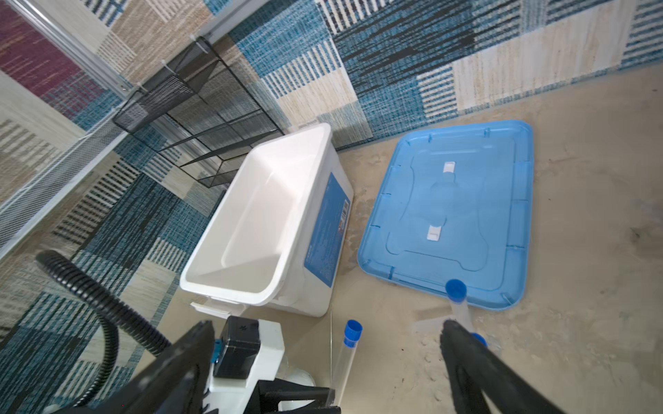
To line the gripper up with the test tube seen at (457,289), it needs to move 11.3 centimetres right.
The axial distance from the jaws to the test tube seen at (457,289) is 8.6 centimetres.
To be level with the blue lid seen at (447,227), the gripper must still advance 27.2 centimetres.
Relative to my fingers, the blue lid seen at (447,227) is on my right.
